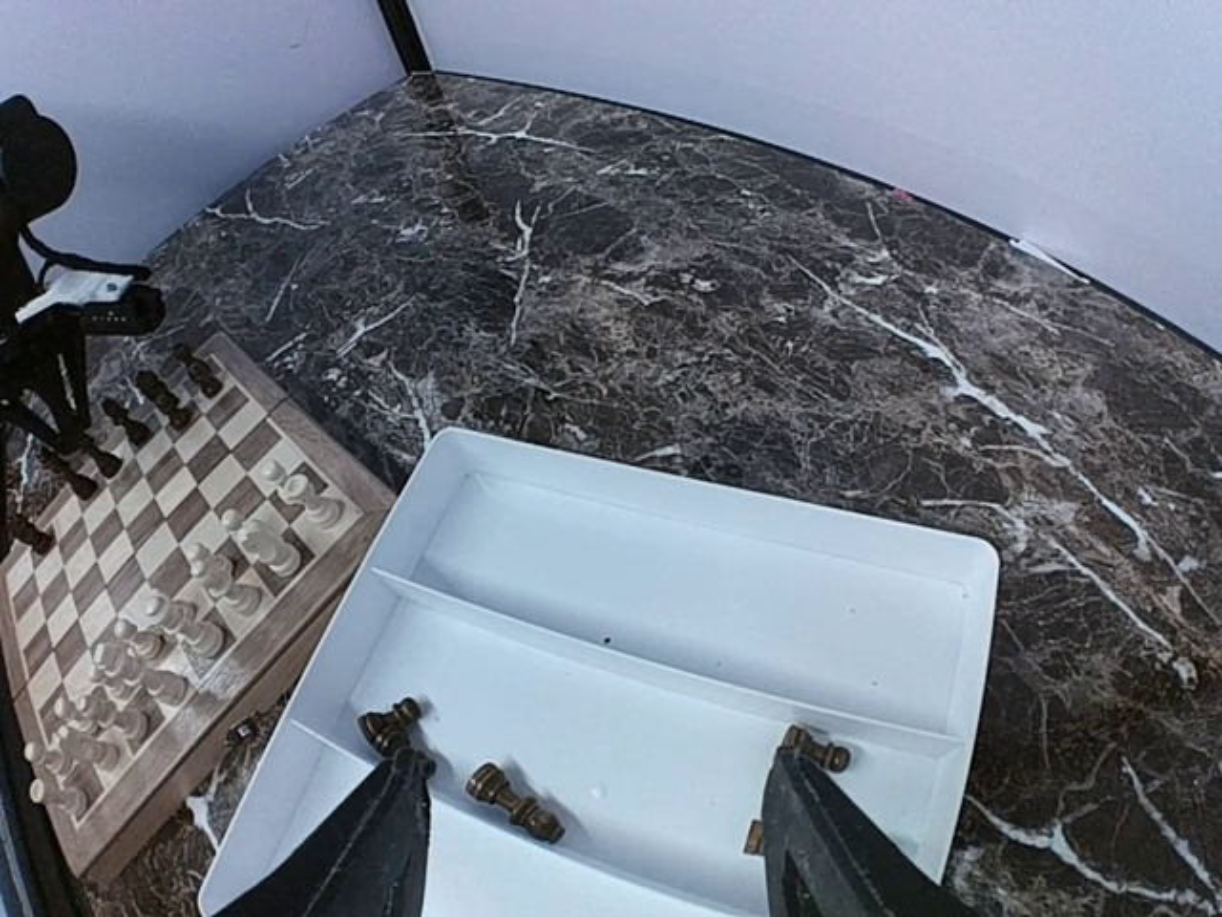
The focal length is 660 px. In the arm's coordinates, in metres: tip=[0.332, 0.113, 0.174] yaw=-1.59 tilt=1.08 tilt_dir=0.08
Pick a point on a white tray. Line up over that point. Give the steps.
White tray: pixel (613, 631)
Spot straight below the gripper: (672, 839)
Error right in the image ~ -0.022 m
Error up in the image ~ 0.092 m
Image right, in the arm's axes = (cos(yaw), sin(yaw)) = (cos(-1.59), sin(-1.59)) = (-0.019, -1.000)
Image up, in the arm's axes = (-sin(yaw), cos(yaw)) = (1.000, -0.019)
Move = error right * image right + error up * image up = -0.022 * (-0.019, -1.000) + 0.092 * (1.000, -0.019) = (0.092, 0.020) m
Target = tip + move = (0.332, 0.113) + (0.092, 0.020) = (0.424, 0.133) m
Distance to move = sqrt(0.092**2 + 0.020**2) = 0.094 m
Lined up already (within 0.02 m)? 0.094 >= 0.02, so no
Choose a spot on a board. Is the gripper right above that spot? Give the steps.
Board: pixel (121, 539)
Spot straight below the gripper: (672, 839)
Error right in the image ~ -0.342 m
Error up in the image ~ 0.149 m
Image right, in the arm's axes = (cos(yaw), sin(yaw)) = (cos(-1.59), sin(-1.59)) = (-0.019, -1.000)
Image up, in the arm's axes = (-sin(yaw), cos(yaw)) = (1.000, -0.019)
Move = error right * image right + error up * image up = -0.342 * (-0.019, -1.000) + 0.149 * (1.000, -0.019) = (0.155, 0.339) m
Target = tip + move = (0.332, 0.113) + (0.155, 0.339) = (0.487, 0.452) m
Distance to move = sqrt(0.155**2 + 0.339**2) = 0.373 m
Lined up (within 0.02 m)? 0.373 >= 0.02, so no
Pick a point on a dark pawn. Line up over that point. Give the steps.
Dark pawn: pixel (201, 373)
Spot straight below the gripper: (672, 839)
Error right in the image ~ -0.320 m
Error up in the image ~ 0.284 m
Image right, in the arm's axes = (cos(yaw), sin(yaw)) = (cos(-1.59), sin(-1.59)) = (-0.019, -1.000)
Image up, in the arm's axes = (-sin(yaw), cos(yaw)) = (1.000, -0.019)
Move = error right * image right + error up * image up = -0.320 * (-0.019, -1.000) + 0.284 * (1.000, -0.019) = (0.290, 0.315) m
Target = tip + move = (0.332, 0.113) + (0.290, 0.315) = (0.622, 0.428) m
Distance to move = sqrt(0.290**2 + 0.315**2) = 0.428 m
Lined up already (within 0.02 m)? 0.428 >= 0.02, so no
